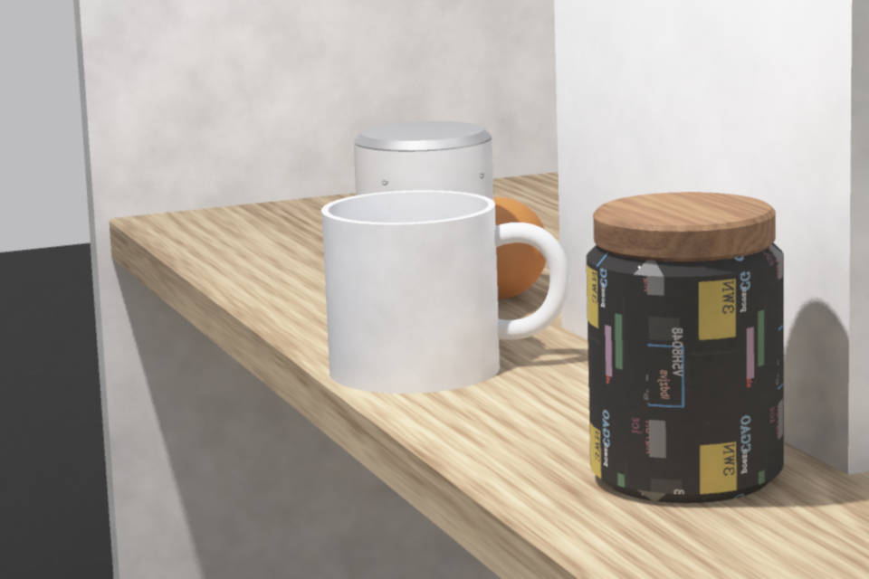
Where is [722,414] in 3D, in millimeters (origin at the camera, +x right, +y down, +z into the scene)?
(118, 51, 933)

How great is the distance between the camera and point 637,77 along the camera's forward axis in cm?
112.2

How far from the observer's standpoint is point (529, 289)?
133.3 centimetres

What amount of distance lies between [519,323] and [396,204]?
0.094 metres

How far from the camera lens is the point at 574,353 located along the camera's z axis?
1.189 meters

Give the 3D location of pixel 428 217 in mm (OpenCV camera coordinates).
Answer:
(-3, -37, 1188)

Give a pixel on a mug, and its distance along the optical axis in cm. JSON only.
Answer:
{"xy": [424, 289], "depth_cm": 111.3}

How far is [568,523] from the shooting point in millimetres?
927

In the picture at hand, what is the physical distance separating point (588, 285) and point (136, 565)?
77.4cm

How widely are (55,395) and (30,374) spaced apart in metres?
0.179

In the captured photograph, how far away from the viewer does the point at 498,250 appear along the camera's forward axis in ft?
4.200

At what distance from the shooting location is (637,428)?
94.0cm

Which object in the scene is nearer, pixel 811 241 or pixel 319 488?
pixel 811 241

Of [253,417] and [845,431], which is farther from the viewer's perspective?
[253,417]

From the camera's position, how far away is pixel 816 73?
37.90 inches

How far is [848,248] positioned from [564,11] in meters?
0.292

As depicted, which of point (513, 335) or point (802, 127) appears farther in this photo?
point (513, 335)

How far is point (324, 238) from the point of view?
1141 millimetres
